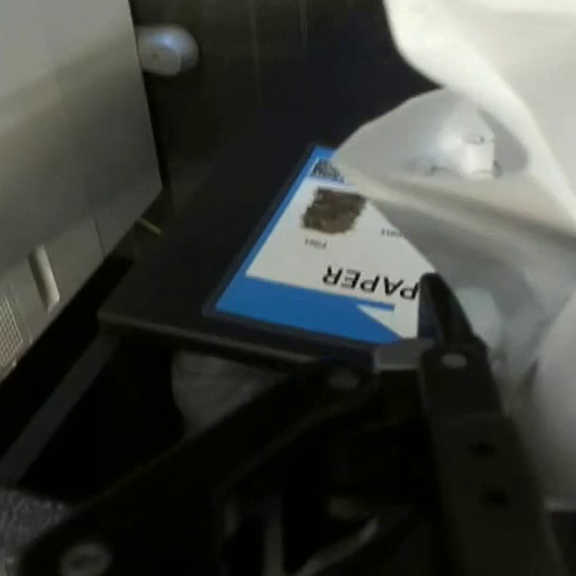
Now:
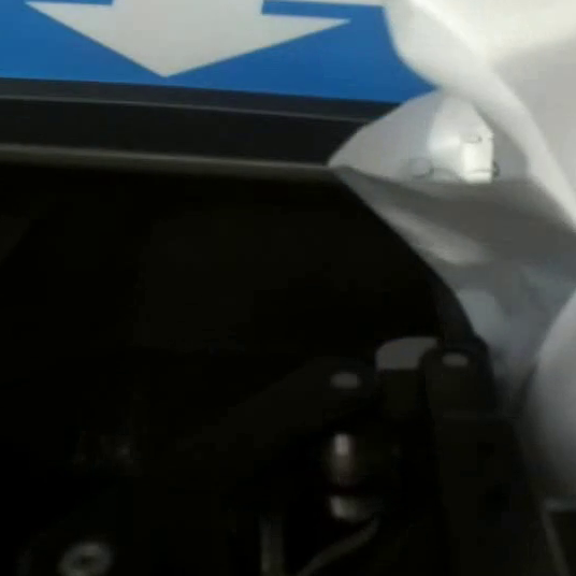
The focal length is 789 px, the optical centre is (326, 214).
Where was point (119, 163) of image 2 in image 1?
hidden
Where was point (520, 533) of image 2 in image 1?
on the gripper
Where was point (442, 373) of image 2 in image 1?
on the gripper
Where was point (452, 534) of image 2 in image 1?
on the gripper
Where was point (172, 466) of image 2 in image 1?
on the gripper
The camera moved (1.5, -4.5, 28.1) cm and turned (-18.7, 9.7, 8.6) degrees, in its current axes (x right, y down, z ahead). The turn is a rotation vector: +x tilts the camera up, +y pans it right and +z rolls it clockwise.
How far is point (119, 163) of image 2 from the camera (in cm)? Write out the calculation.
Same point in image 1: hidden, so can't triangulate
Depth by eye ≈ 20.8 cm
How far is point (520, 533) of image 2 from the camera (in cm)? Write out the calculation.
Same point in image 1: it moves with the camera, so can't triangulate
Depth by eye ≈ 8.1 cm
